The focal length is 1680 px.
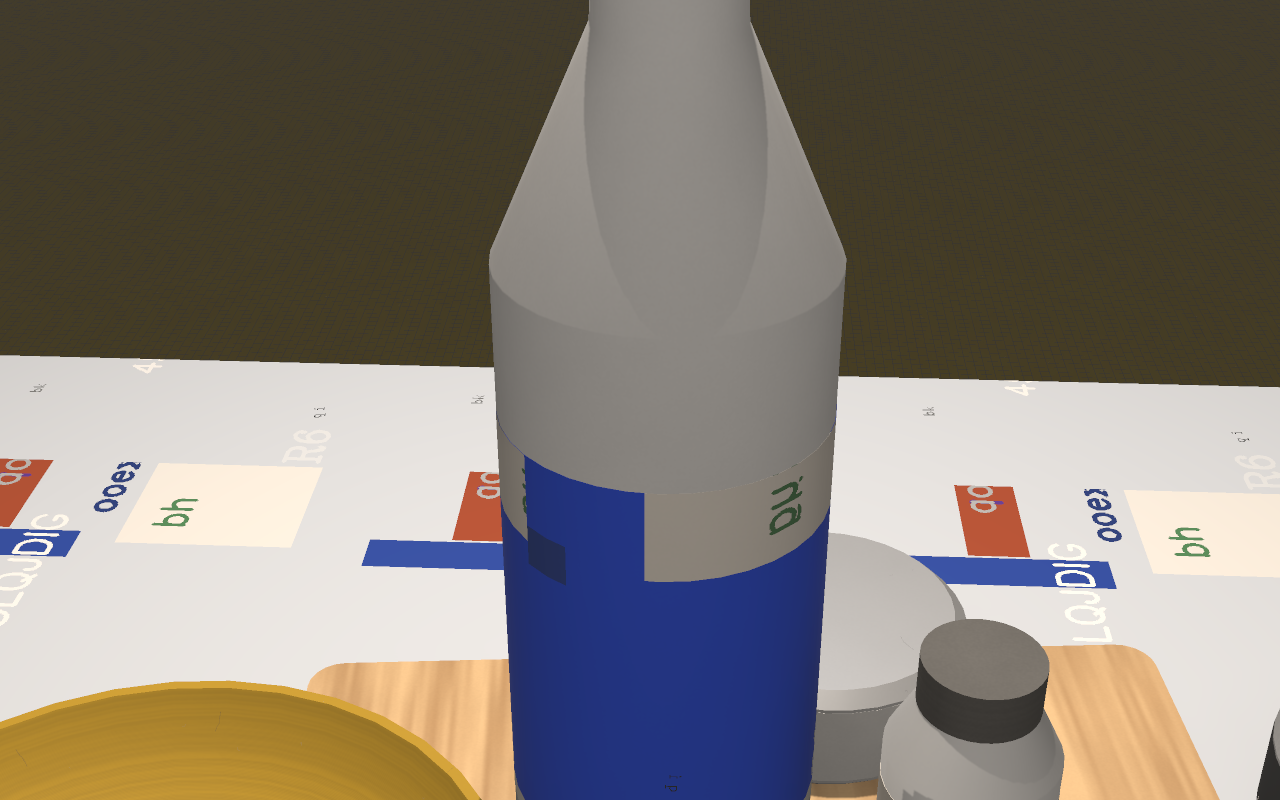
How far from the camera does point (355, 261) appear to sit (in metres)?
2.704

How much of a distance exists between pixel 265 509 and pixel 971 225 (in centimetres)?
234.4

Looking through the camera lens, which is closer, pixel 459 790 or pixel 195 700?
pixel 459 790

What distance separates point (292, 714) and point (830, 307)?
20.3 cm

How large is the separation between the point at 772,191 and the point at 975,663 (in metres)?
0.131

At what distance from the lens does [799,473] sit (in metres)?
0.355

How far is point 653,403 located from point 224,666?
0.254 metres

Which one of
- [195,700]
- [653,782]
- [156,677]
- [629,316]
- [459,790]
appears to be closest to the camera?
[629,316]

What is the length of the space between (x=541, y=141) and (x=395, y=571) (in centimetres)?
26.7

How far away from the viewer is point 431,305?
8.429 ft

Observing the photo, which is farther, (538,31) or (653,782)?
(538,31)

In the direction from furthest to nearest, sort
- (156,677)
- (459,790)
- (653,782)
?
(156,677), (459,790), (653,782)

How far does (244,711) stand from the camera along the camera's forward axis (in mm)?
459

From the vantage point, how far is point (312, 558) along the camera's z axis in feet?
1.909

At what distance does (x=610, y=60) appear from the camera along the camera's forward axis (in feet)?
1.059

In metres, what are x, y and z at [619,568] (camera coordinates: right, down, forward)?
(-0.004, 0.036, 0.354)

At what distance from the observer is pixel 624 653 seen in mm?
365

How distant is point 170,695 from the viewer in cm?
45.8

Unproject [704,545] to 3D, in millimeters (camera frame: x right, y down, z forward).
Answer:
(13, 30, 351)

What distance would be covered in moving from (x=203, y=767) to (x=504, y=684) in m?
0.101

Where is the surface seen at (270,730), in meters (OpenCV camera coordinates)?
(-0.101, 0.090, 0.458)

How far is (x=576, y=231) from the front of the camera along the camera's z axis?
32.8cm
